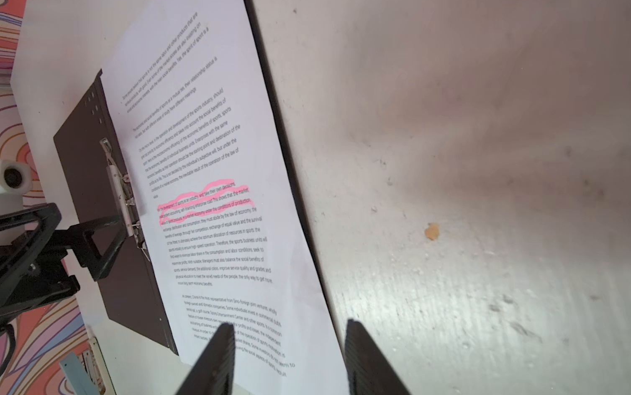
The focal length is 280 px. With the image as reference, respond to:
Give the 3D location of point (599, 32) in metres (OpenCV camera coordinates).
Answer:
(0.083, -0.046, 0.088)

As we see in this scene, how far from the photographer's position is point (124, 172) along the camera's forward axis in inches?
11.75

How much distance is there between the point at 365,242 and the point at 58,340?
0.841m

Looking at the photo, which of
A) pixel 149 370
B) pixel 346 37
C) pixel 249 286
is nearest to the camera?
pixel 346 37

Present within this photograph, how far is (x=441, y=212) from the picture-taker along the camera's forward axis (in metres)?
0.126

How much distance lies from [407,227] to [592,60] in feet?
0.263

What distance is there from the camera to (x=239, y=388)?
0.868ft

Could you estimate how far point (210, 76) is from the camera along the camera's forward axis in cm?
18.3

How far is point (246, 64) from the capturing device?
163mm

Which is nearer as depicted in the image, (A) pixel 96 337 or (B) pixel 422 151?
(B) pixel 422 151

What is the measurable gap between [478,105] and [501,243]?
50 millimetres

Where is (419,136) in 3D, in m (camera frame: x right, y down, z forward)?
(0.043, -0.025, 0.123)

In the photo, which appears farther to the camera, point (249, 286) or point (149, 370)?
point (149, 370)

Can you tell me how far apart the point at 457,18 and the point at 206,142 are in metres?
0.169

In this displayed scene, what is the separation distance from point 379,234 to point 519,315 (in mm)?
59

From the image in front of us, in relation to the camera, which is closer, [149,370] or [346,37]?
[346,37]

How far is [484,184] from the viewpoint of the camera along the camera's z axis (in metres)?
0.114

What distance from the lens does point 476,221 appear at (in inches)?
4.71

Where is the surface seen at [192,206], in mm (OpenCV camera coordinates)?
(-108, 7, 237)

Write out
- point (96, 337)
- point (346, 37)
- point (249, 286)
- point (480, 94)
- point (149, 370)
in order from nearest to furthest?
point (480, 94) → point (346, 37) → point (249, 286) → point (149, 370) → point (96, 337)

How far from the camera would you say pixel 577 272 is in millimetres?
107

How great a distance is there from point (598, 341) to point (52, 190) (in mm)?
754

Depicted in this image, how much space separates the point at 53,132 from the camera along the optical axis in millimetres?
425
